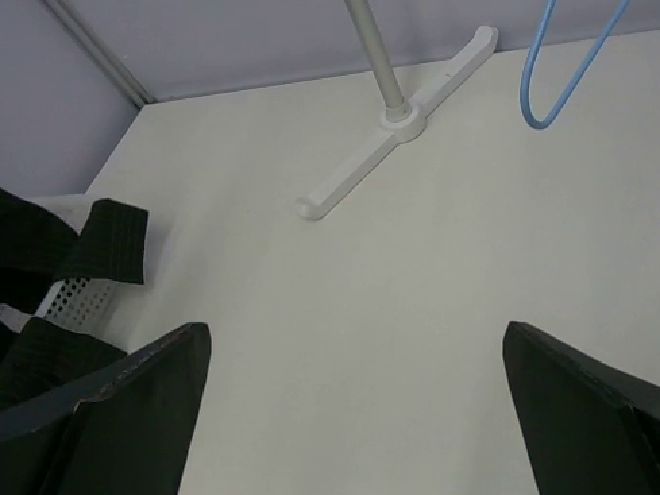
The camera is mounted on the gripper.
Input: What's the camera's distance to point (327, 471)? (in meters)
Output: 0.477 m or so.
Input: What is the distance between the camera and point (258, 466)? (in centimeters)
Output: Approximately 50.8 cm.
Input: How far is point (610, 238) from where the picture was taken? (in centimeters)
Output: 49.2 cm, roughly.
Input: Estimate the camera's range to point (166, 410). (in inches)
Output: Approximately 4.7 in.
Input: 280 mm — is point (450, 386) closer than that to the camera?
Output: No
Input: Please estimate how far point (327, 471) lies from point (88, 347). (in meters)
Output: approx 0.340 m
